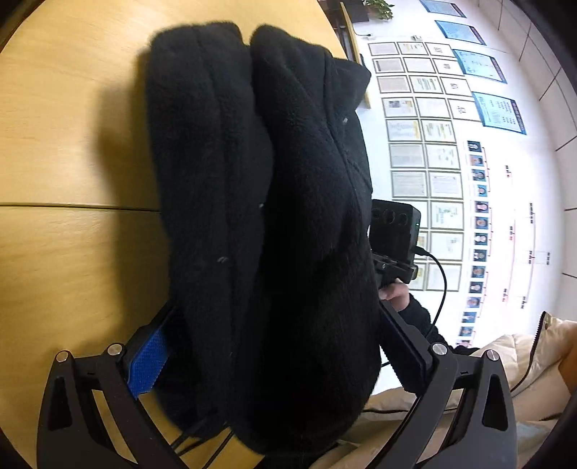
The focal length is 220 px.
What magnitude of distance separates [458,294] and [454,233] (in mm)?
525

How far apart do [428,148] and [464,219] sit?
2.245 feet

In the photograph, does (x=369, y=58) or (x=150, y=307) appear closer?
(x=150, y=307)

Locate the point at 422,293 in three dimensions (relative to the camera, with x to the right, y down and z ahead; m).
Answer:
(1.259, 0.479, 1.631)

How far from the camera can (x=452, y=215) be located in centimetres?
145.0

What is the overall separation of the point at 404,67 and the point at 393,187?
53.88 inches

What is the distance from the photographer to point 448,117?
1.368 m

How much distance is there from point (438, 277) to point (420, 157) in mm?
1060

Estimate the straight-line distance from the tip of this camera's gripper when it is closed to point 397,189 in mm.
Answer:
1897

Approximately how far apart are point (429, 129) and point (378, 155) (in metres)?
0.584

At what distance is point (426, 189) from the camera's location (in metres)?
1.555

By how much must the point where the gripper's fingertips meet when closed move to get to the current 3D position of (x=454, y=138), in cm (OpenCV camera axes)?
(156.6, -93.1, 124.3)

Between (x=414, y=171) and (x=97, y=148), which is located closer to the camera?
(x=97, y=148)

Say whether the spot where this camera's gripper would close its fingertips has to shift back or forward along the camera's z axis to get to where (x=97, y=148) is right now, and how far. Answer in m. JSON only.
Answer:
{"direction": "back", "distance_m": 0.033}

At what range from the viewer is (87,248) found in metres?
0.101

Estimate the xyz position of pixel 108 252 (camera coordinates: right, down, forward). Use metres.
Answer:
(-0.112, 0.009, 0.115)

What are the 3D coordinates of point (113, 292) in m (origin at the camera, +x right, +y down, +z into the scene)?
(-0.112, 0.036, 0.118)

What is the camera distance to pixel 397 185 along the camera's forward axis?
1670mm

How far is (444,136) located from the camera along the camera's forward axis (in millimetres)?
1422

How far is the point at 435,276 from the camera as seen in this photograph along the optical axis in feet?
5.163

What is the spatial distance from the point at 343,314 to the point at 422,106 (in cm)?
228.9

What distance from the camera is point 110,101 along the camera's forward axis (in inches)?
3.79

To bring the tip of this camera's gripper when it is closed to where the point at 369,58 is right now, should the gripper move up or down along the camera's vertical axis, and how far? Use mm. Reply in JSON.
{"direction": "up", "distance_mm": 1943}

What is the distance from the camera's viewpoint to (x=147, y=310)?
0.464 feet

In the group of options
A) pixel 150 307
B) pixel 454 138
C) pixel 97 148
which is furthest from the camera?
pixel 454 138

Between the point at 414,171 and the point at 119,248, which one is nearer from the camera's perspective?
the point at 119,248

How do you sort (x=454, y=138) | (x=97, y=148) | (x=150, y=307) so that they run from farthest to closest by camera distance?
(x=454, y=138)
(x=150, y=307)
(x=97, y=148)
